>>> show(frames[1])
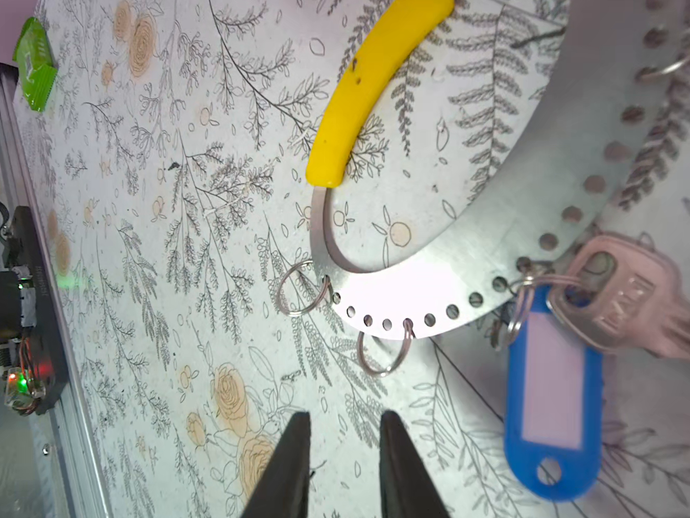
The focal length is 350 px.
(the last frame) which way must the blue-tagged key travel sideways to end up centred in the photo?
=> left
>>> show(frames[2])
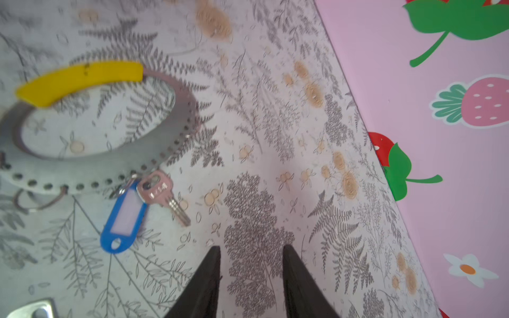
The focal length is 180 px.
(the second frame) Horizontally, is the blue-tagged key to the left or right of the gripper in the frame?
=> left
